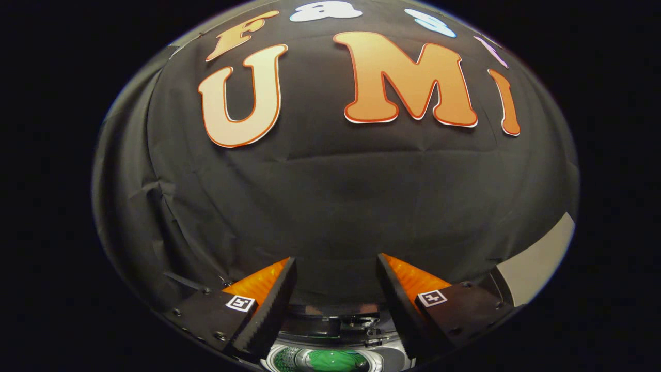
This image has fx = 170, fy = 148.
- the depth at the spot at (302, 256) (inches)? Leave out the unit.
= 21.0
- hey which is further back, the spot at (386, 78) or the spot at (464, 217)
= spot at (464, 217)
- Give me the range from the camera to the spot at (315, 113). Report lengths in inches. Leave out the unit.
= 13.4
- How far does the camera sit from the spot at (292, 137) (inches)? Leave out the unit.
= 14.5
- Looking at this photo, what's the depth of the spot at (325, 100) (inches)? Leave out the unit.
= 12.8
